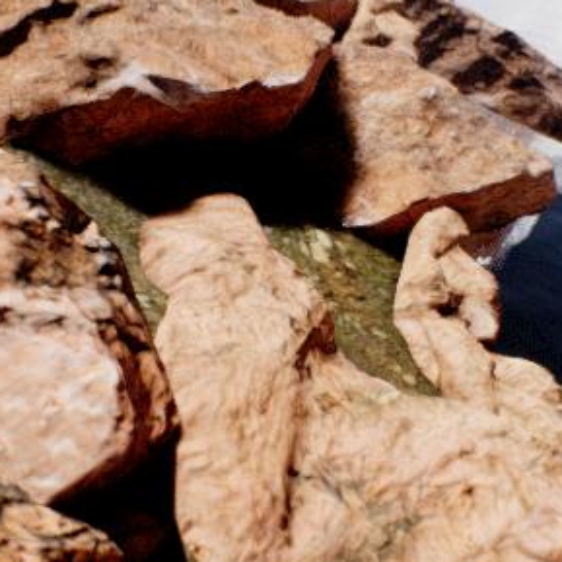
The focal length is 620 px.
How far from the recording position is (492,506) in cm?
2534

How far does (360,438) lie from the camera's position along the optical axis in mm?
28156

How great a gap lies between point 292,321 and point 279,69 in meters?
25.1

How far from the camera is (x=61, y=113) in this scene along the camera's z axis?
36193 millimetres

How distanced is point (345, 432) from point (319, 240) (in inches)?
811

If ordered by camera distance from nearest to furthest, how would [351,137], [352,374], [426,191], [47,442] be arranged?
[47,442], [352,374], [426,191], [351,137]

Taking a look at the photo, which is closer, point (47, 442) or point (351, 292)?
point (47, 442)

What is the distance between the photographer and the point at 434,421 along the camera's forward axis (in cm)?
2820

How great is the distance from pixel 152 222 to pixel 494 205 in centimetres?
3379

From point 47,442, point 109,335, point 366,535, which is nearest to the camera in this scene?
point 47,442

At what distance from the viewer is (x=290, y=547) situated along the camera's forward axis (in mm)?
24058

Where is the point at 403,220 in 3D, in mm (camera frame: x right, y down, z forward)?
(10007, -5051, 50903)

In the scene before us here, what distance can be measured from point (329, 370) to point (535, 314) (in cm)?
2811

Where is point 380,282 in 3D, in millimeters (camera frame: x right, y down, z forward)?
(7335, 34, 46394)

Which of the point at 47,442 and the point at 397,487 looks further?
the point at 397,487

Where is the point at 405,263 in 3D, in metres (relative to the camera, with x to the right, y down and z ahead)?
(9.47, -1.45, 47.65)

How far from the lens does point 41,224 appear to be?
76.5 ft

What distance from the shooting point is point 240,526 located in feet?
75.9

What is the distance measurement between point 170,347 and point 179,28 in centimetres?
3150

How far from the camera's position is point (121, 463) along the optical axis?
20.0 m

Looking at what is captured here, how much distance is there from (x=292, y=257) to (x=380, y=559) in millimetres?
22256

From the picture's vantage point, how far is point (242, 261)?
33.5 meters
